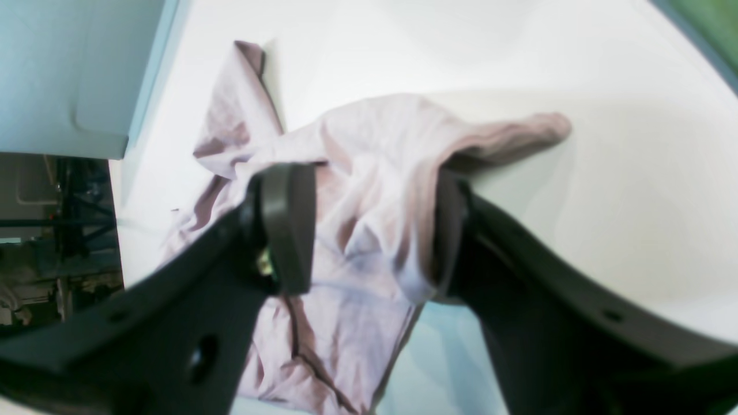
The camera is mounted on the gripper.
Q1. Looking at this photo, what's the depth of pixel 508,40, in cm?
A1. Approximately 17 centimeters.

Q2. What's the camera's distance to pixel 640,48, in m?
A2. Estimated at 0.13 meters.

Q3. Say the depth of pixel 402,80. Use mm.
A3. Around 219 millimeters.

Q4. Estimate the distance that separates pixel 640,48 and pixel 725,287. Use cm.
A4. It's about 10 centimeters.

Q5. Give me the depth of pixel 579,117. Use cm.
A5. Around 15 centimeters.

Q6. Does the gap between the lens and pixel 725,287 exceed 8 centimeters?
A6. Yep

